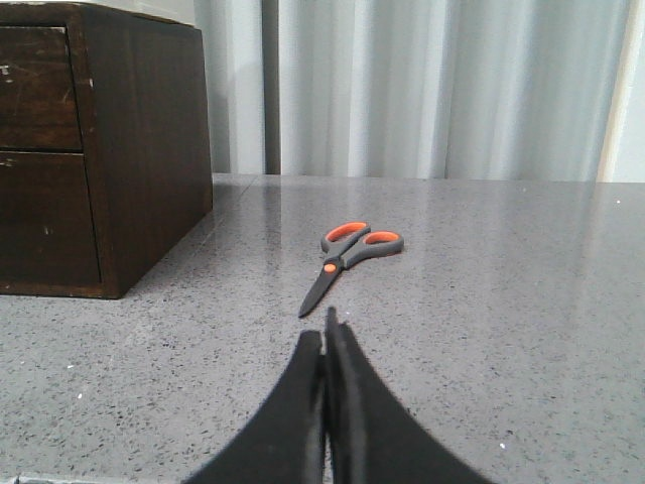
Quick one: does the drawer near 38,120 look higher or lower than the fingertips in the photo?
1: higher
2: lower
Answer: 1
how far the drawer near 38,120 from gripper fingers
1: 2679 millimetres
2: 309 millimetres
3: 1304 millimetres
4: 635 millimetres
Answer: 2
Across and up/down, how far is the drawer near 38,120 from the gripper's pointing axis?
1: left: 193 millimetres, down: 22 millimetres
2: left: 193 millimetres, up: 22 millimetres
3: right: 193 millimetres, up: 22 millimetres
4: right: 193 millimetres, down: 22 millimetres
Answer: 2
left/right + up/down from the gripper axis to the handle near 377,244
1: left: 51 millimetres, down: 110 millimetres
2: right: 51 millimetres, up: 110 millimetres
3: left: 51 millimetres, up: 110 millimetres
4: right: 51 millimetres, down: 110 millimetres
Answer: 4
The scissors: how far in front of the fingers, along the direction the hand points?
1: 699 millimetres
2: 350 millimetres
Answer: 2
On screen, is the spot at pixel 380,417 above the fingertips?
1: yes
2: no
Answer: 2
